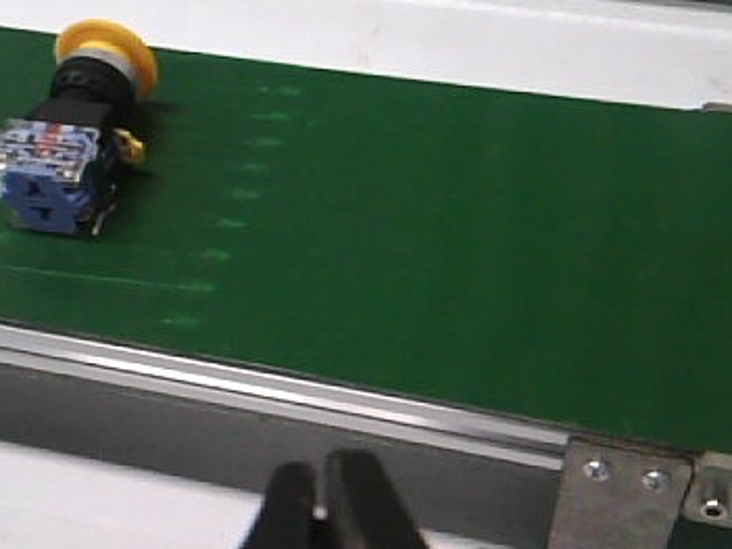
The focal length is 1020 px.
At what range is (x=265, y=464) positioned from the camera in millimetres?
340

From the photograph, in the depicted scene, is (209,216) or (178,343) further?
(209,216)

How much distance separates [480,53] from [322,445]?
26.4cm

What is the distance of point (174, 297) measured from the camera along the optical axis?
319 mm

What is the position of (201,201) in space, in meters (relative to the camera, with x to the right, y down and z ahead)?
(-0.056, -0.025, 0.348)

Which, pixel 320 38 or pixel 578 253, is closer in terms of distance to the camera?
pixel 578 253

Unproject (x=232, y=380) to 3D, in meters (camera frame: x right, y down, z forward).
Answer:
(-0.040, 0.032, 0.304)

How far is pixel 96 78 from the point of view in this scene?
350 mm

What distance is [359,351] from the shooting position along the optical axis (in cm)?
30.5

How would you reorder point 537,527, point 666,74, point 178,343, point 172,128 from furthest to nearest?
point 666,74 → point 172,128 → point 537,527 → point 178,343

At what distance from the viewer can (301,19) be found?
0.537 m

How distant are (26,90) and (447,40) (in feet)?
0.732

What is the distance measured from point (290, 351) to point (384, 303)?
0.034 metres

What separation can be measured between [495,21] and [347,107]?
184mm

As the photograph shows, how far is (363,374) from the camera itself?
0.299 meters

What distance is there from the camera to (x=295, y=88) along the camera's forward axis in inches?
15.24

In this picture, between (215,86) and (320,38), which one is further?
(320,38)

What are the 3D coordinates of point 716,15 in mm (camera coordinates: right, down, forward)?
(178, -132, 535)

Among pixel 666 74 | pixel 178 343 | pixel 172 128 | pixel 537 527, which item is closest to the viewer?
pixel 178 343

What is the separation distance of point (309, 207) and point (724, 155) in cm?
14.4

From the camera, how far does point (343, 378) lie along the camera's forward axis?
299 millimetres

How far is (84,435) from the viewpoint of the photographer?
36.1cm

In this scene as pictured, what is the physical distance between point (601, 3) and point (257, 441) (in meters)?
0.327
